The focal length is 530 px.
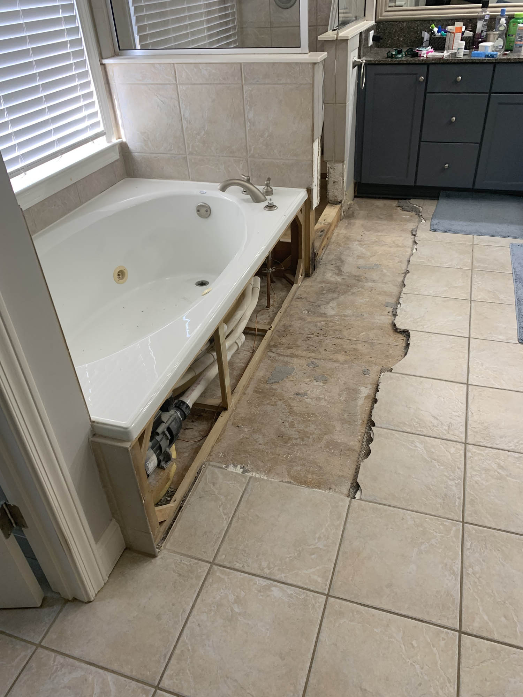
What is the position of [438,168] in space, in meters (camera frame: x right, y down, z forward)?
(1.16, -1.18, 3.46)

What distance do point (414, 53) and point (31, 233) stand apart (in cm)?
256

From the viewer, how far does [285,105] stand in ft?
7.93

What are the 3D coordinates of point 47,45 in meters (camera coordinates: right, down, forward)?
(-0.87, -1.24, 2.16)

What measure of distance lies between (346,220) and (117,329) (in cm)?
179

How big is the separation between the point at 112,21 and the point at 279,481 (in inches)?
88.6

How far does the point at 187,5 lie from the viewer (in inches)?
103

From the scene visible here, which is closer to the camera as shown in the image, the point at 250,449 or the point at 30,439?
the point at 30,439

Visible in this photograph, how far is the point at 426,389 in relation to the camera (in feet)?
6.56

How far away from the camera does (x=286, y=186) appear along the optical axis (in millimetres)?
2619

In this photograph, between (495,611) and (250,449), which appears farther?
(250,449)

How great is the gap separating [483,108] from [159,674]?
333 cm

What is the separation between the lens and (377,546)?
1476 mm

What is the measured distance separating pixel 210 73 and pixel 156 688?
7.78 ft

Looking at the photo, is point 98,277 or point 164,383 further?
point 98,277

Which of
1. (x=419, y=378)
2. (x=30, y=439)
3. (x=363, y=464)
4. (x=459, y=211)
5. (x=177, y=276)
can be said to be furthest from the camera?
(x=459, y=211)

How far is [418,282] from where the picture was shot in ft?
8.80

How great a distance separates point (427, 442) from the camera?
1.78 metres

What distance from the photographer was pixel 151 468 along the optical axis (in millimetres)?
1606

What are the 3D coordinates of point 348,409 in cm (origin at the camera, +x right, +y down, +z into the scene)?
(32, 22, 195)

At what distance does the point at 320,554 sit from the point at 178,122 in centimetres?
210

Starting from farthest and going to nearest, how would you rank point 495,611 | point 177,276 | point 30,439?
point 177,276 → point 495,611 → point 30,439

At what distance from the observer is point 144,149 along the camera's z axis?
2.72 meters
